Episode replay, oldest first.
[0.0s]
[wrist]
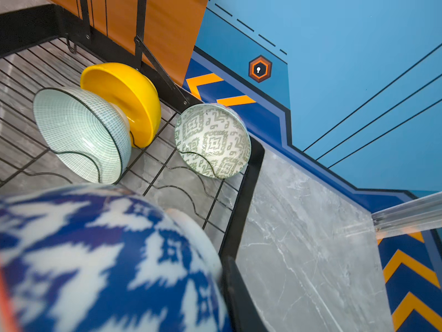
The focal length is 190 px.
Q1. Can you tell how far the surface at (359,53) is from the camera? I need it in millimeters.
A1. 303 mm

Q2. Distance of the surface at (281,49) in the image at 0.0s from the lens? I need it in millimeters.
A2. 329 mm

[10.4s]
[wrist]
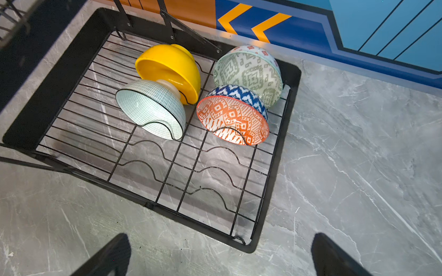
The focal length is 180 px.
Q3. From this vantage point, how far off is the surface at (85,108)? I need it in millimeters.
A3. 367 mm

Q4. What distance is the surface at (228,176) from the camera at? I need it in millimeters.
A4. 320 mm

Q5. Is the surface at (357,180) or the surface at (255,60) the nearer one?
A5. the surface at (255,60)

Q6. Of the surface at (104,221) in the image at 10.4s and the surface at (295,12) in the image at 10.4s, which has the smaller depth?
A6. the surface at (104,221) in the image at 10.4s

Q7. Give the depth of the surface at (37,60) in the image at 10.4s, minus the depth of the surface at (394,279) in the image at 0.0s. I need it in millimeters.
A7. -333 mm

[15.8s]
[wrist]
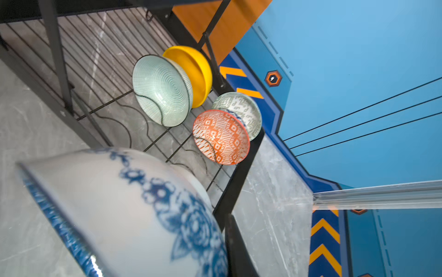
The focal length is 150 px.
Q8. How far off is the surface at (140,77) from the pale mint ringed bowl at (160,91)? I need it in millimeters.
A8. 41 mm

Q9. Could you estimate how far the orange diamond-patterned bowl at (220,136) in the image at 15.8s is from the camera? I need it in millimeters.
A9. 349 mm

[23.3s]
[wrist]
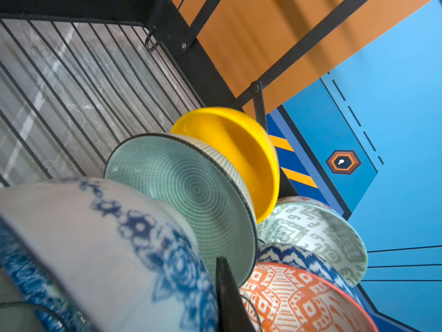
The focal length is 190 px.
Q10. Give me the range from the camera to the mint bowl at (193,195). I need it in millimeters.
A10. 163 mm

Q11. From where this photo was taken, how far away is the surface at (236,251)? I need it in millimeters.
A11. 128 mm

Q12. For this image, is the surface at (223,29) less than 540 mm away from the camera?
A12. yep

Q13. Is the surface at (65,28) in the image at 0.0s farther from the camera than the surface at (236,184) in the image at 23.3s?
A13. yep

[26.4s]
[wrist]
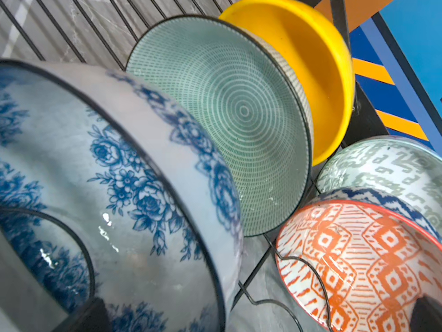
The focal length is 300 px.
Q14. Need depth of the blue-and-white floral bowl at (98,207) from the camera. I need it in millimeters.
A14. 167 mm

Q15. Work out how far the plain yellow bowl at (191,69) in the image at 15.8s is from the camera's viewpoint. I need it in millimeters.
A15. 318 mm

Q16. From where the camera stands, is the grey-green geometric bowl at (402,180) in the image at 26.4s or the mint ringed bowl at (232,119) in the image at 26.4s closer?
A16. the mint ringed bowl

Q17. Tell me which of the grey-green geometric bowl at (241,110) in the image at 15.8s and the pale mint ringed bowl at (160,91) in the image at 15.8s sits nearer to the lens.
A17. the pale mint ringed bowl

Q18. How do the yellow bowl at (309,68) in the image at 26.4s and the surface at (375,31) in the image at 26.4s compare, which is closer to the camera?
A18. the yellow bowl at (309,68) in the image at 26.4s

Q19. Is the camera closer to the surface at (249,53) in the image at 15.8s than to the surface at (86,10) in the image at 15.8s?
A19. nope

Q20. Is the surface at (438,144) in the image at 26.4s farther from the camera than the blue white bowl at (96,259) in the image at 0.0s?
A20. yep

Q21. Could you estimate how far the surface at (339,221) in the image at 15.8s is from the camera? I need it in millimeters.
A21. 509 mm

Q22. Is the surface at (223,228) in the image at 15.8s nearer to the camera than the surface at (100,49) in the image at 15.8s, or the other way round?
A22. the surface at (223,228) in the image at 15.8s

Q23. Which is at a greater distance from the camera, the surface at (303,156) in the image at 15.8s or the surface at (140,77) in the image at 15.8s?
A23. the surface at (303,156) in the image at 15.8s

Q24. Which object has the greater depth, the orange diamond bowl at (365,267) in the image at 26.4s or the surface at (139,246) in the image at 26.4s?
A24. the orange diamond bowl at (365,267) in the image at 26.4s

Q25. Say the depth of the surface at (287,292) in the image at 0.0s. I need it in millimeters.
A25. 294 mm

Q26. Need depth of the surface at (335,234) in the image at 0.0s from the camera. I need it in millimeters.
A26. 396 mm

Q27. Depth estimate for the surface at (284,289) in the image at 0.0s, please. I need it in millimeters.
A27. 293 mm

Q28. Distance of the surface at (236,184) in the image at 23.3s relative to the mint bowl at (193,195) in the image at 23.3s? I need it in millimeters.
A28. 77 mm

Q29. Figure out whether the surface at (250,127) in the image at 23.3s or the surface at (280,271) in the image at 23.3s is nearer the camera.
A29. the surface at (250,127) in the image at 23.3s

